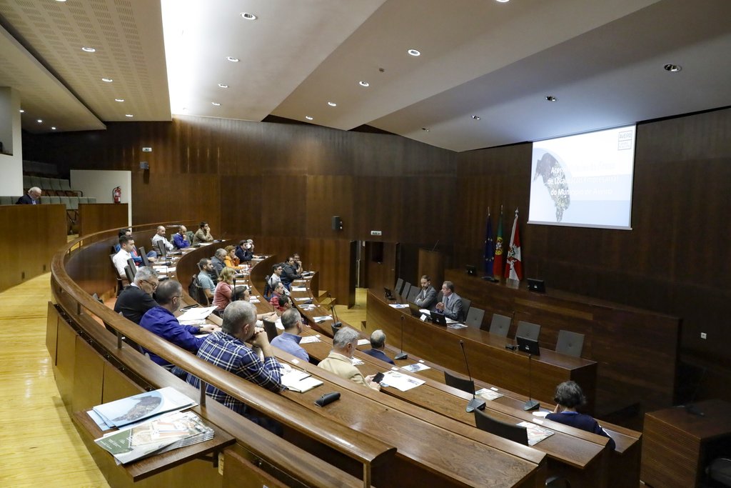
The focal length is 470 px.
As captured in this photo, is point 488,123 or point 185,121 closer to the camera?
point 488,123

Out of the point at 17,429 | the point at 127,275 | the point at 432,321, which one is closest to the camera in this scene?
the point at 17,429

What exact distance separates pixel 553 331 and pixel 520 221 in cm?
292

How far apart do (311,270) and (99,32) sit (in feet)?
25.6

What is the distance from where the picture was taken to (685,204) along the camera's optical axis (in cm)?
634

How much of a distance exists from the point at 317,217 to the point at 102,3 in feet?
26.2

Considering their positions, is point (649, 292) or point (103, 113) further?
point (103, 113)

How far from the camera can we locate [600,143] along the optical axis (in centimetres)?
744

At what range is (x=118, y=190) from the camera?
11961 millimetres

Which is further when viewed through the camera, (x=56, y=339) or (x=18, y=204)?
(x=18, y=204)

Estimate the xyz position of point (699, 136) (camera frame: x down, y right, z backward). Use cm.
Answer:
(-139, 434, -612)

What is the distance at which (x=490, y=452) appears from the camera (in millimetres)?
1585

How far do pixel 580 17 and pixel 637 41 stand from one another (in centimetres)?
91

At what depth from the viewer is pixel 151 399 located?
168 cm

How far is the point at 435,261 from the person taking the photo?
33.3 ft

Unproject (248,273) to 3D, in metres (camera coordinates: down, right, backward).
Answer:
(0.52, -2.08, -8.37)

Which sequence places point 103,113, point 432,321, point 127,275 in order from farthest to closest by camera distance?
1. point 103,113
2. point 432,321
3. point 127,275

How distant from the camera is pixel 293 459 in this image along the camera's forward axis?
1360 millimetres

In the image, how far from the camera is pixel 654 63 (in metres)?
5.34

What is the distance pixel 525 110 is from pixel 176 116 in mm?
8843

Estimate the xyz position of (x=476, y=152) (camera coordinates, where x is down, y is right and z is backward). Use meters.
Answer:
(-2.04, 2.48, -10.57)

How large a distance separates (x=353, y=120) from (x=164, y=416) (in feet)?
31.4

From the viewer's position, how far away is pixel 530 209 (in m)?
9.03
